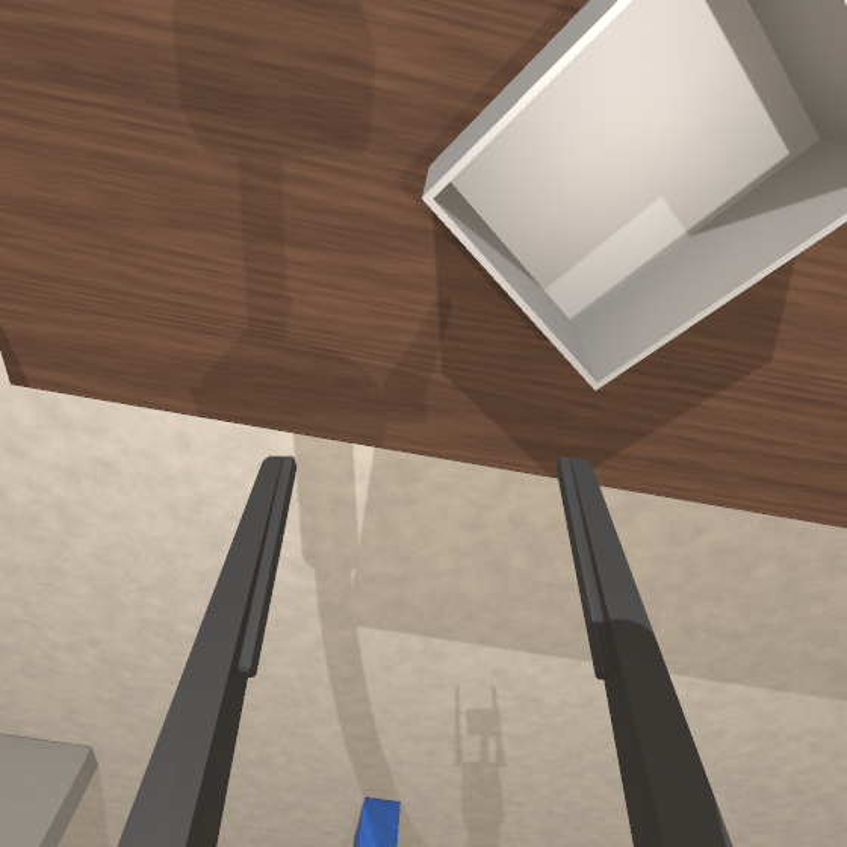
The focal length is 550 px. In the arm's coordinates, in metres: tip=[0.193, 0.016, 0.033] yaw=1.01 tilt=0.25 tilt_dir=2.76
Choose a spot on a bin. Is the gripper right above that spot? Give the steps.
Bin: pixel (652, 167)
Where the gripper would land: (441, 265)
Offset right in the picture ≈ 0.074 m
Offset up in the picture ≈ 0.038 m
Picture right, in the arm's axes = (cos(yaw), sin(yaw)) = (cos(1.01), sin(1.01)) = (0.532, 0.847)
Picture up, in the arm's axes = (-sin(yaw), cos(yaw)) = (-0.847, 0.532)
Move = offset right × picture right + offset up × picture up = 0.074 × (0.532, 0.847) + 0.038 × (-0.847, 0.532) = (0.007, 0.083) m
Target = tip + move = (0.193, 0.016) + (0.007, 0.083) = (0.200, 0.099) m
Length of the move = √(0.007² + 0.083²) = 0.083 m
Lined up (within 0.02 m)? 0.083 ≥ 0.02, so no
